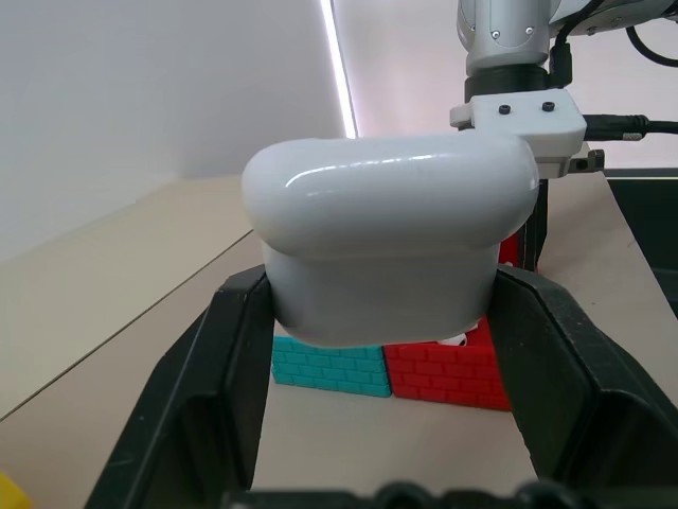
Could you estimate how far the spot at pixel (667, 322) is from the camera in centimetres? Just the number.
23.1

How far away from the viewer does the case near (387, 249) sit in centimetres? Just the number.
7.6

Estimate the distance from the camera to the spot at pixel (424, 391). Give it in centimetres. Just the number.
20.7

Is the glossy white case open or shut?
It looks shut

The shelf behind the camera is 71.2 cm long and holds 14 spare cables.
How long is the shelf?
The shelf is 71.2 cm long.

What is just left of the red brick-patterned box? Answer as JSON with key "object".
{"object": "teal brick-patterned box"}

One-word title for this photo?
Grasp

